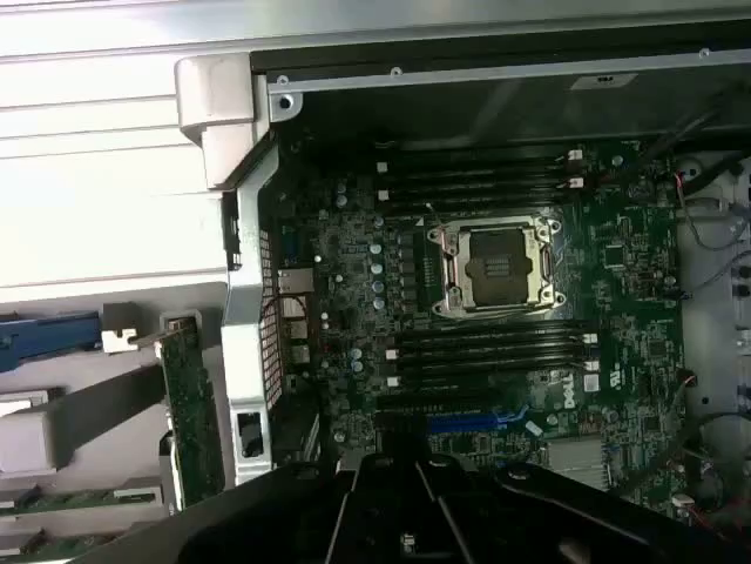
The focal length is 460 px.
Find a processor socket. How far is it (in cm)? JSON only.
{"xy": [496, 264], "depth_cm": 35.4}
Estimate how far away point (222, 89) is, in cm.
20.2
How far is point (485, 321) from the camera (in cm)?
35.5
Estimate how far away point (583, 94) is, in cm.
26.1
